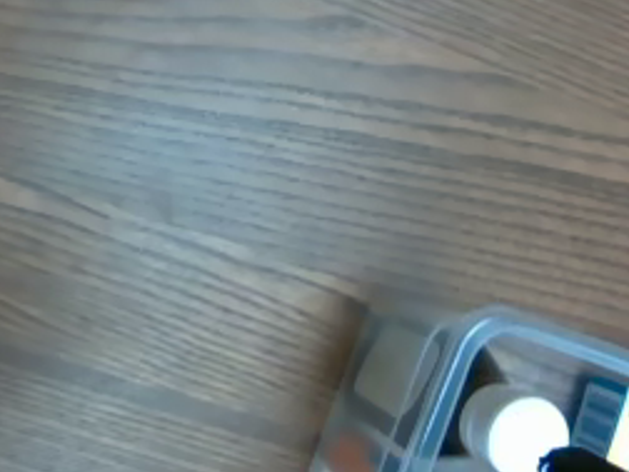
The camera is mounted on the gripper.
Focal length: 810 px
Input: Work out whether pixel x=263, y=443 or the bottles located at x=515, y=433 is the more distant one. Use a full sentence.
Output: Given pixel x=263, y=443 and the bottles located at x=515, y=433, the farther one from the lens is pixel x=263, y=443.
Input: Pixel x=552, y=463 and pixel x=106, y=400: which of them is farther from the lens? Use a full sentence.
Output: Between pixel x=106, y=400 and pixel x=552, y=463, the one that lies farther from the camera is pixel x=106, y=400.
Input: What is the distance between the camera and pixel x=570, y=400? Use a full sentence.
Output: In camera coordinates, pixel x=570, y=400 has a depth of 0.440m.
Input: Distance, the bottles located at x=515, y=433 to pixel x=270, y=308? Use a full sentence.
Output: The actual distance between the bottles located at x=515, y=433 and pixel x=270, y=308 is close to 0.127m.
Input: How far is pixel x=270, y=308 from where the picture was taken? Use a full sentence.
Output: Looking through the camera, pixel x=270, y=308 is about 0.382m away.
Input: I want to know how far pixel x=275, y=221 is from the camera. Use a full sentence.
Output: The range from the camera to pixel x=275, y=221 is 0.379m.
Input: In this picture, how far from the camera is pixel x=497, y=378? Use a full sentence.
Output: Pixel x=497, y=378 is at a depth of 0.332m.
